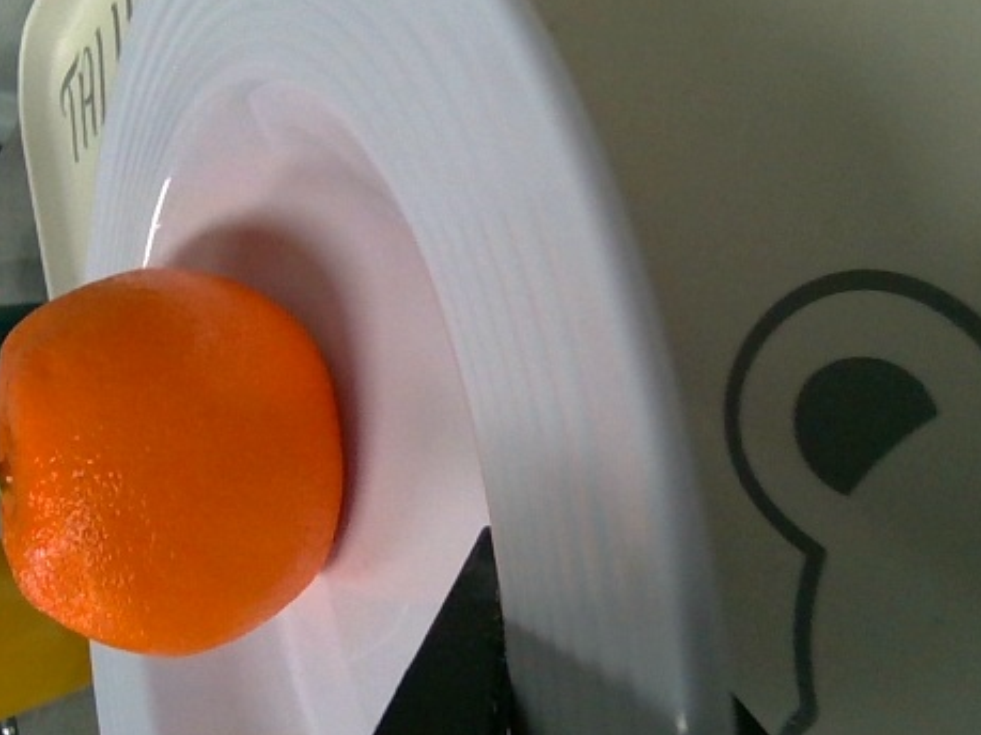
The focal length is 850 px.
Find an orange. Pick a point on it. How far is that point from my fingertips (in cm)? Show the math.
Where the fingertips would meet: pixel (510, 551), depth ≈ 10.0 cm
Orange: pixel (169, 445), depth ≈ 13.7 cm
Forward = object depth - fingertip depth = 13.7 - 10.0 = 3.7 cm
Right of the fingertips ≈ -5.2 cm
Down from the fingertips ≈ -0.9 cm
Straight-line distance = √(forward² + right² + down²) = √(3.7² + (-5.2)² + (-0.9)²) = 6.4 cm
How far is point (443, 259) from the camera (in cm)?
8.1
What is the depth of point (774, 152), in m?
0.098
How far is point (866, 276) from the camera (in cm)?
9.2
